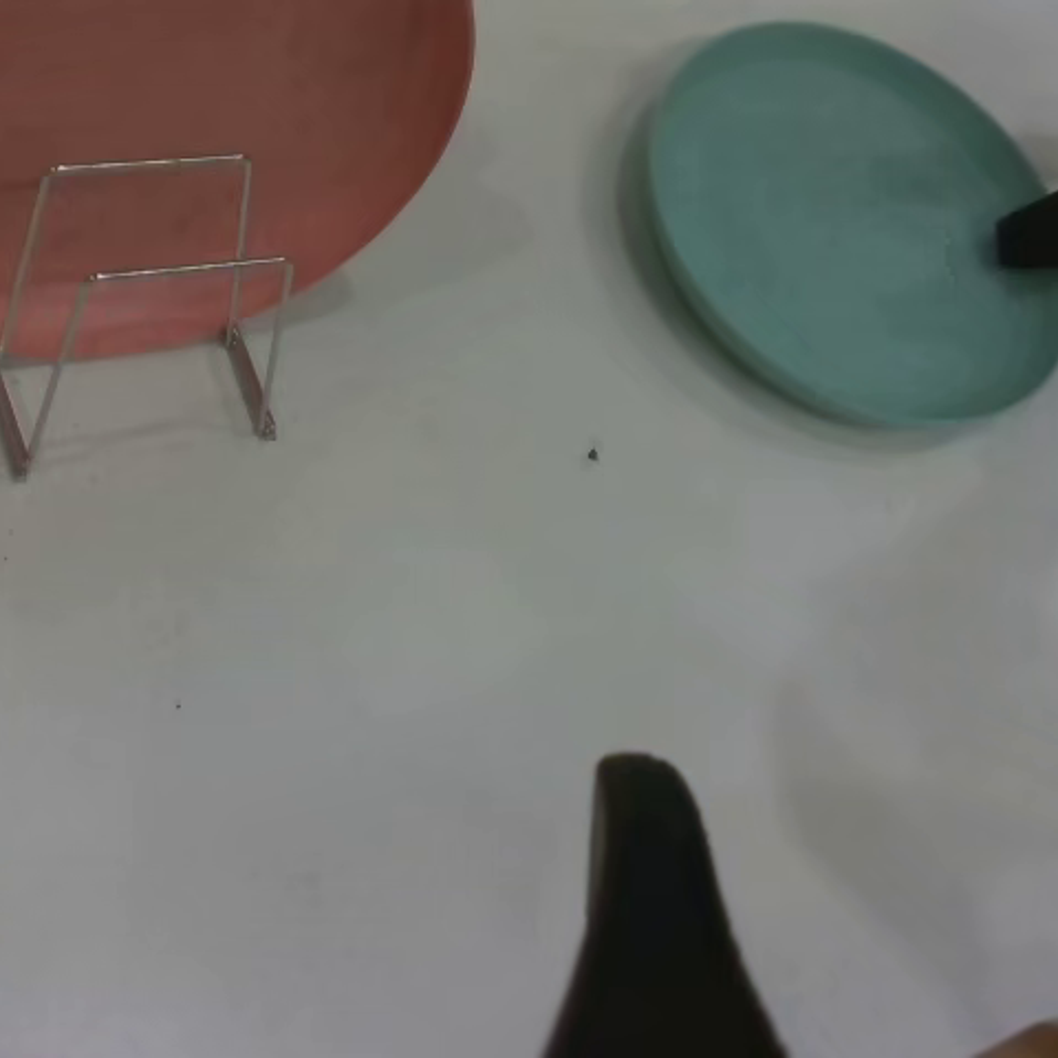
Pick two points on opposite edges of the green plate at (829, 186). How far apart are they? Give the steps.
True size ≈ 19.7 cm
Edges: (689, 62), (1024, 397)
Apparent size = sqrt((1024 - 689)^2 + (397 - 62)^2) = 474 px
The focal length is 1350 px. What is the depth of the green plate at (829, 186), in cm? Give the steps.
Distance = focal length * true size / apparent size = 1350 * 19.7 / 474 = 56.1 cm
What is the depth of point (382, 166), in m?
0.434
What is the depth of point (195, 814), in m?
0.406
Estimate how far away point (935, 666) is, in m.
0.511
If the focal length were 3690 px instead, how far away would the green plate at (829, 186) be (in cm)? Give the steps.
Distance = focal length * true size / apparent size = 3690 * 19.7 / 474 = 153.4 cm
